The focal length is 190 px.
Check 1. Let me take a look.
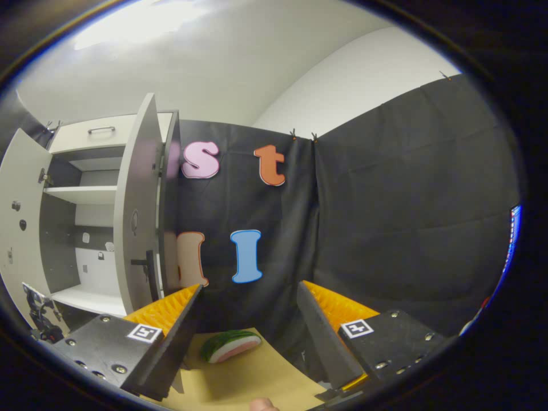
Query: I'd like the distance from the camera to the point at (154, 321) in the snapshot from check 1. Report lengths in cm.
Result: 7.0
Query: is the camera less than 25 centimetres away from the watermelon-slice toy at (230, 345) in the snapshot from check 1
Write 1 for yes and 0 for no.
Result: 0
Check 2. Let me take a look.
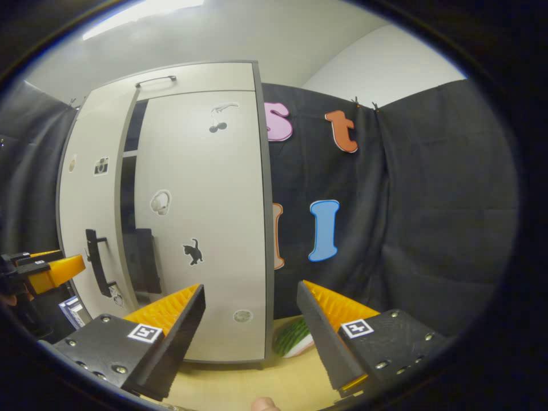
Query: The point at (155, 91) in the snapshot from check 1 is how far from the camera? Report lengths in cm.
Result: 137.8
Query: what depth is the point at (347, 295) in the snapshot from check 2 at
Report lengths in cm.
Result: 85.0
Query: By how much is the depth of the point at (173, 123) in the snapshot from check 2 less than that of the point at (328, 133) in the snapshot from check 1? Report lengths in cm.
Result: 81.1
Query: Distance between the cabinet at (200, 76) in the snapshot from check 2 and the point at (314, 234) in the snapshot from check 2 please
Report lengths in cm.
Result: 76.8
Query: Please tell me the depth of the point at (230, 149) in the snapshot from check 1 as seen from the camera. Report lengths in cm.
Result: 93.4
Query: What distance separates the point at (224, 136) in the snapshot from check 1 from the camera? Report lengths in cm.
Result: 93.7
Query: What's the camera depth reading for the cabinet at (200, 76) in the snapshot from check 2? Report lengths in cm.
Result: 32.0
